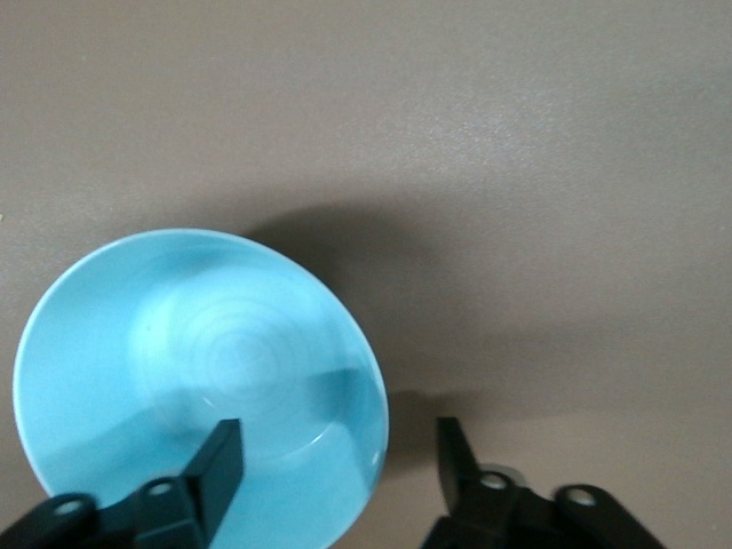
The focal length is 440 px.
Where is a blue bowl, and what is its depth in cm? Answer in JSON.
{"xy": [193, 355], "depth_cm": 18.5}
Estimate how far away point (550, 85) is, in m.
0.16
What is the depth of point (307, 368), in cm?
18.3
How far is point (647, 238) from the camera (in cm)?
16.4
